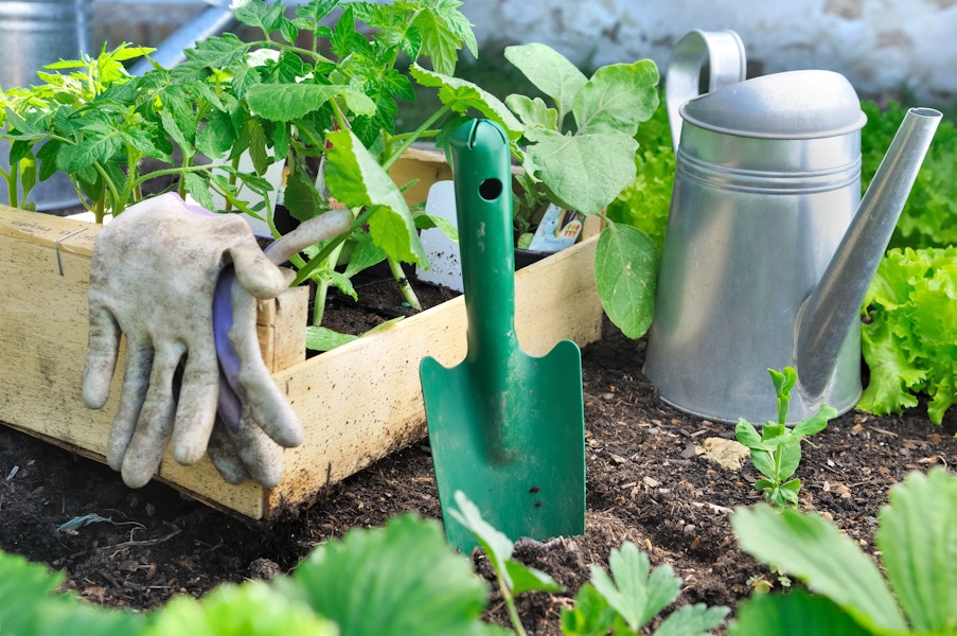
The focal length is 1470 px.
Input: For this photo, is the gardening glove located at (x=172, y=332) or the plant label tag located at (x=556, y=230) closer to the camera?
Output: Looks like the gardening glove.
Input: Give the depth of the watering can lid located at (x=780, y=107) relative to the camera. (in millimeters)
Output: 1061 millimeters, roughly.
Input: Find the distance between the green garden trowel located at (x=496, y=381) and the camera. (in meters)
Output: Maybe 0.938 meters.
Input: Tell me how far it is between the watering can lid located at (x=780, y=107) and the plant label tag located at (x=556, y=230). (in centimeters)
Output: approx 21.8 centimeters
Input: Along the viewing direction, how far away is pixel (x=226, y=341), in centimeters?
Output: Somewhere near 86.4 centimeters.
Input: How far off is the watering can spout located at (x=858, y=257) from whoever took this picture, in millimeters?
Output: Its depth is about 1043 millimeters.
